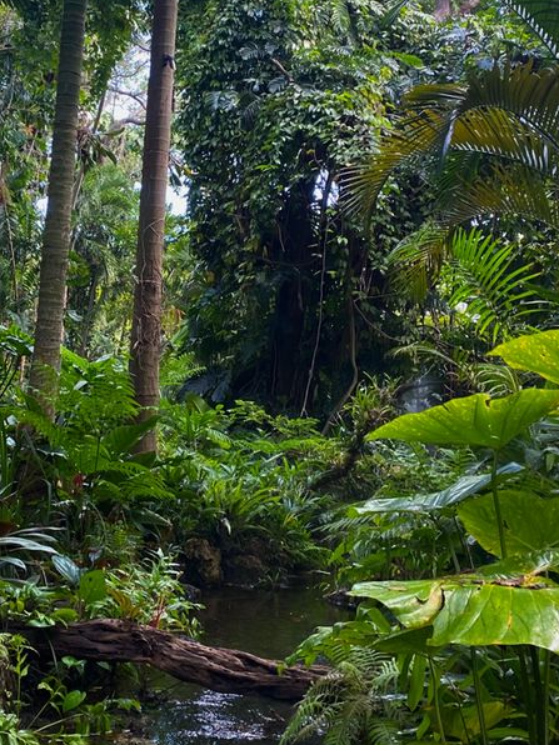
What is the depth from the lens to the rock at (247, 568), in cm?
741.8
